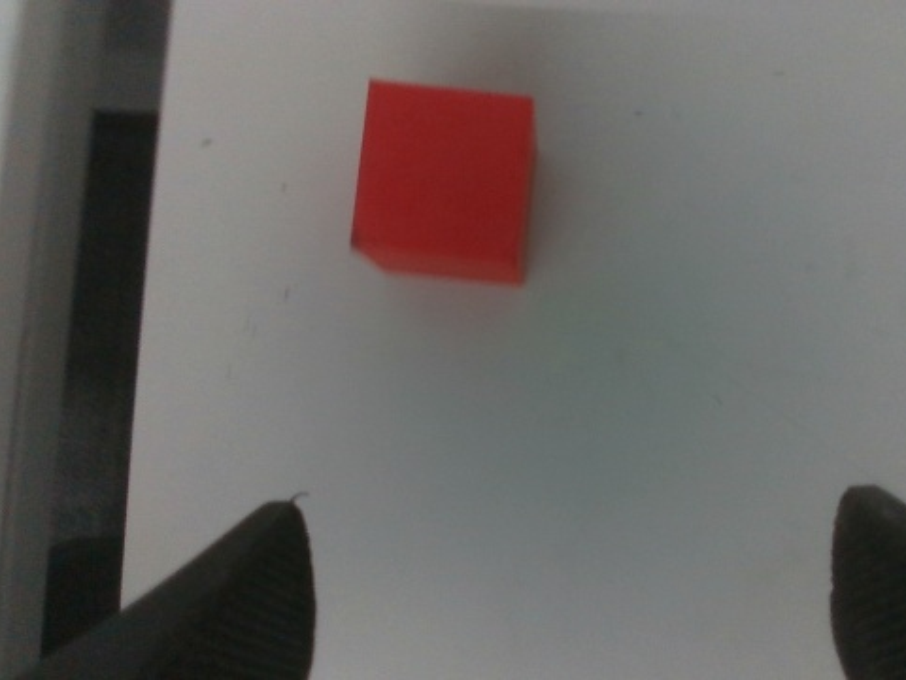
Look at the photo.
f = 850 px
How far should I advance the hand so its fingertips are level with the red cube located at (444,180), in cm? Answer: 15.6 centimetres.
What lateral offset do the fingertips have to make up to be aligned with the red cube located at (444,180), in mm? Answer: Left: 33 millimetres.
